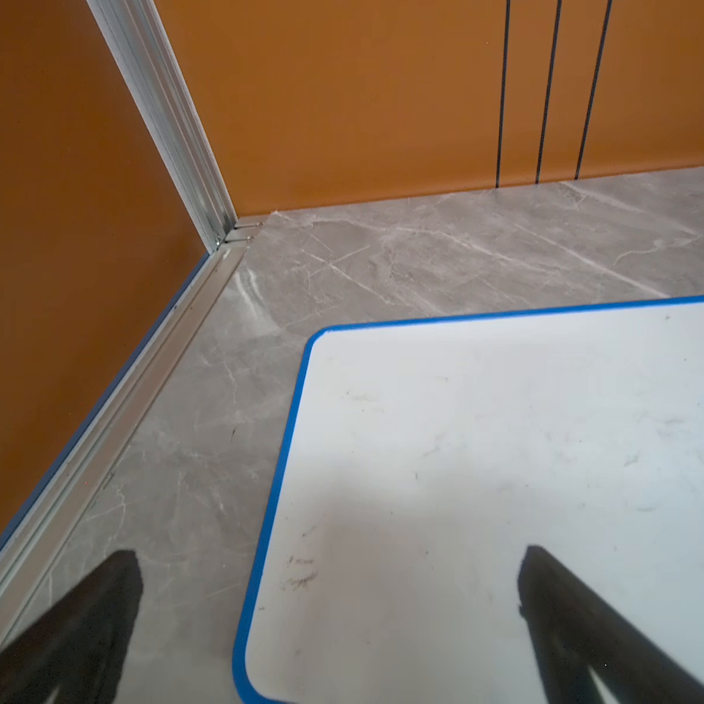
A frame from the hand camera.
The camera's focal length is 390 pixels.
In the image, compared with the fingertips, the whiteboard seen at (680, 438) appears higher.
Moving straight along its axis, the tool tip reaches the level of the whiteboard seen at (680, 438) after 87mm.
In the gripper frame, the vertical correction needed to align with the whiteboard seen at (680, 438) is 34mm down.
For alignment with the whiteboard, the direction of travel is right.
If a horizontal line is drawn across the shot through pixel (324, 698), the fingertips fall above it.
